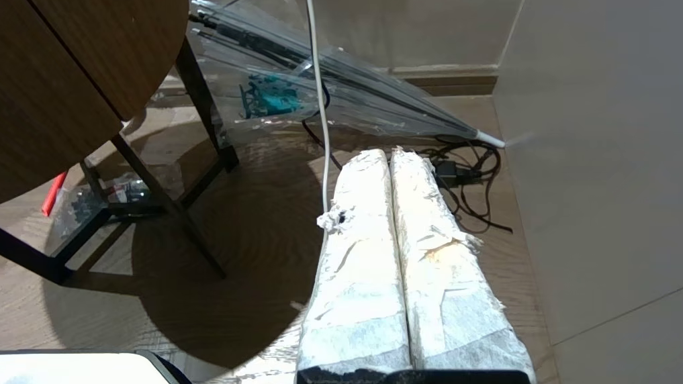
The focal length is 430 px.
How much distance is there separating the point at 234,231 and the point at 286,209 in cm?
10.0

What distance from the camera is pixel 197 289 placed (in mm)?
731

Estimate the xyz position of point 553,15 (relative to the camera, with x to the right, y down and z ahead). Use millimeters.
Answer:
(296, -246, 593)

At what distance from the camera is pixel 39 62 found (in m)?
0.279

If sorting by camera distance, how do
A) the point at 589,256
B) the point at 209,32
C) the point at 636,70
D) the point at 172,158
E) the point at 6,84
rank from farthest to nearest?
the point at 172,158, the point at 209,32, the point at 589,256, the point at 636,70, the point at 6,84

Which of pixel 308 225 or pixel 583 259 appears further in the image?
pixel 308 225

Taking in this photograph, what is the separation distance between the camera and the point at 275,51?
2.415 ft

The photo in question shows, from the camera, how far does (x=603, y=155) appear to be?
48.1 cm

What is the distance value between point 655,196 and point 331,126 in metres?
0.584

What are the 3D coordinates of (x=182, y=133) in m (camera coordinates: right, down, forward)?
(-0.326, -0.120, 0.895)

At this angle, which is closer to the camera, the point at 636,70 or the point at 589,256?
the point at 636,70

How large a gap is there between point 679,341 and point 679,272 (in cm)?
6.1

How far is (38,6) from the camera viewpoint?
0.261 metres

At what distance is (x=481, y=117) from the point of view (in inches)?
33.71

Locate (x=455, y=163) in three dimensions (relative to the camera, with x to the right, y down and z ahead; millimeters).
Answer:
(215, -53, 811)

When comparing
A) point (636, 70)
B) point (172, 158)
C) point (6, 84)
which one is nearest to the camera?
point (6, 84)

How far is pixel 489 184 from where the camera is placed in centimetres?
78.2

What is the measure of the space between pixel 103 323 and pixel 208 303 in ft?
0.564

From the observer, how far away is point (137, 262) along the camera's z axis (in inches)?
29.96

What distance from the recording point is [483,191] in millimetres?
780

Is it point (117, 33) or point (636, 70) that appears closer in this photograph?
point (117, 33)

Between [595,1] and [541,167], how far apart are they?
9.64 inches

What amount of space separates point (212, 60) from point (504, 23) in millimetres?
507
